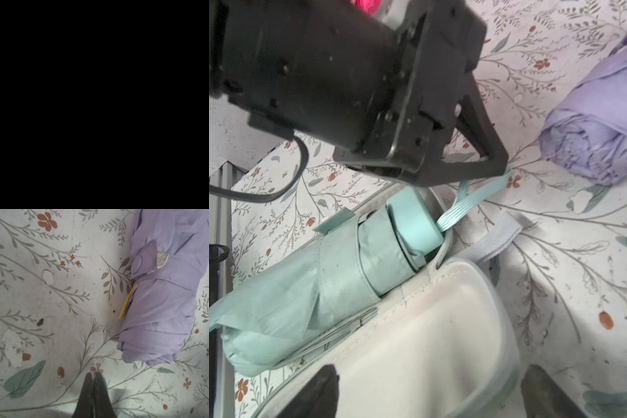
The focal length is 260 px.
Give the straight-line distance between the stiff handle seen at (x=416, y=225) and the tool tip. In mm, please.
86mm
